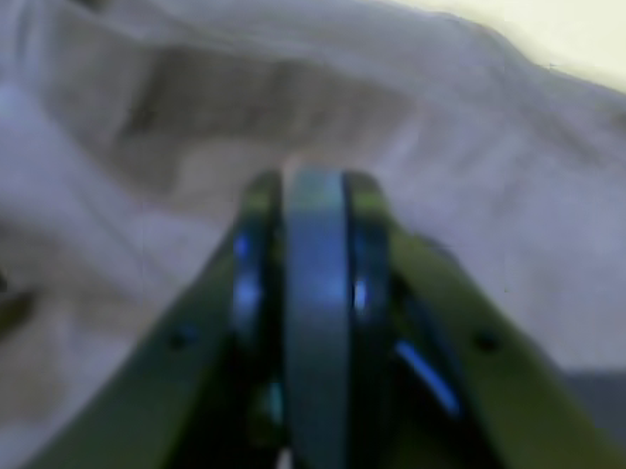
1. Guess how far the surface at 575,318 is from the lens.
The estimated depth of the surface at 575,318 from the camera is 6 inches.
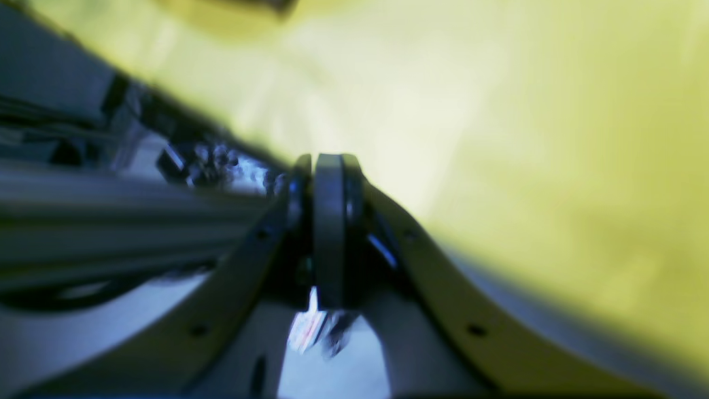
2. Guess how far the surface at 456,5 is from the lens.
The estimated depth of the surface at 456,5 from the camera is 9 inches.
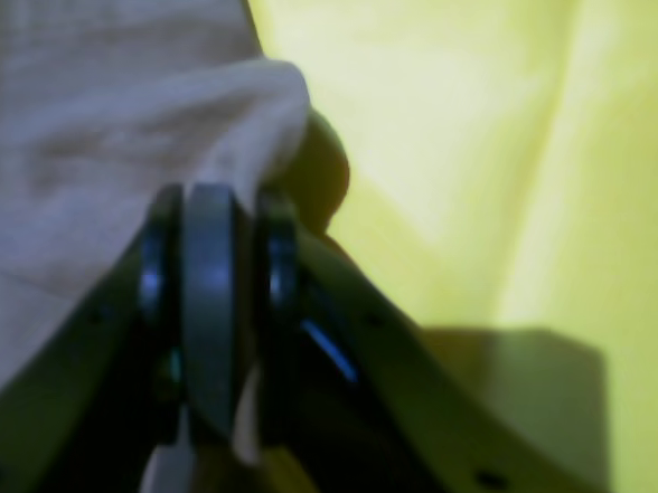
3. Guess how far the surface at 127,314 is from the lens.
The estimated depth of the surface at 127,314 from the camera is 3 inches.
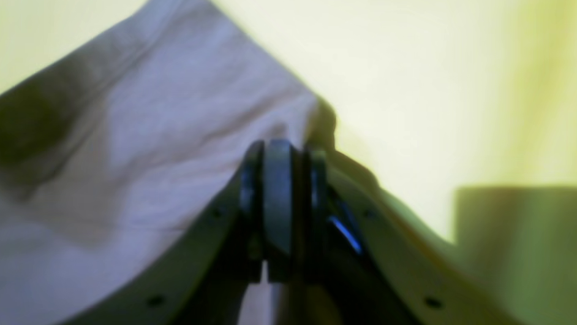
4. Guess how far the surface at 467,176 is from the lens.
The estimated depth of the surface at 467,176 from the camera is 4 inches.
